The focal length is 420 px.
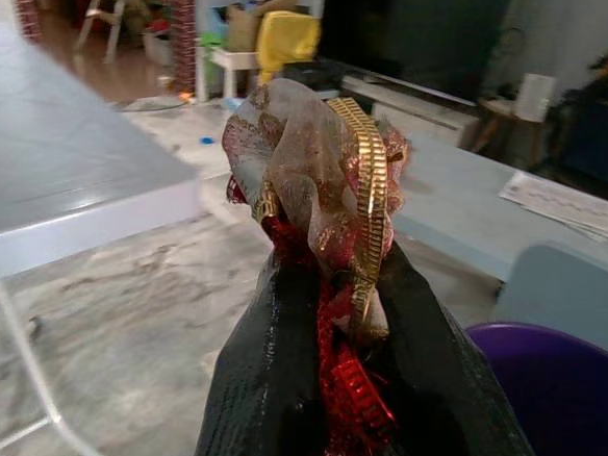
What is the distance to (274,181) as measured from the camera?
3.23 inches

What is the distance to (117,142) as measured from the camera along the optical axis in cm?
48.2

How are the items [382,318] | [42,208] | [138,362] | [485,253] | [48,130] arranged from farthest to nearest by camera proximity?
1. [138,362]
2. [485,253]
3. [48,130]
4. [42,208]
5. [382,318]

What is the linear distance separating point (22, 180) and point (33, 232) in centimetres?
9.4

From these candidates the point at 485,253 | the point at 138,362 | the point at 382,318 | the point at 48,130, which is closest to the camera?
the point at 382,318

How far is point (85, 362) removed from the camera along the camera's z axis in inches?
42.20

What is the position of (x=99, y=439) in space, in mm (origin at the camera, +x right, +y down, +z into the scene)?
(-449, 465, 915)

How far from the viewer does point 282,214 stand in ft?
0.249

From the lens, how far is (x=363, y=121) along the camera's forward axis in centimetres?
7.3

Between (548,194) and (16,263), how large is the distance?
3.800ft

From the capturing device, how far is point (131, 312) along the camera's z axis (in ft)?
4.021

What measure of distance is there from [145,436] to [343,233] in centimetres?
104.5

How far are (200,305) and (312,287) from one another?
4.172 ft

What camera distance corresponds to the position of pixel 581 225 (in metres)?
0.984

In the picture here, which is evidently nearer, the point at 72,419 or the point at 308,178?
the point at 308,178

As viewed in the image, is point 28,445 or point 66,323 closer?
point 28,445

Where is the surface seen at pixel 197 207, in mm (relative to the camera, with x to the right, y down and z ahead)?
(-108, -20, 424)

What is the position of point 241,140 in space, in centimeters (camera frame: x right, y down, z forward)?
(-1.5, -2.1, 10.2)

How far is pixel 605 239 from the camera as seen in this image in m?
0.941

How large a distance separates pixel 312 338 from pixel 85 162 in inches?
17.55

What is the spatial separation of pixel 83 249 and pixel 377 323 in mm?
358

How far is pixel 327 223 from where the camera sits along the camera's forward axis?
0.068m

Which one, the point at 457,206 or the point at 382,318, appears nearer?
the point at 382,318
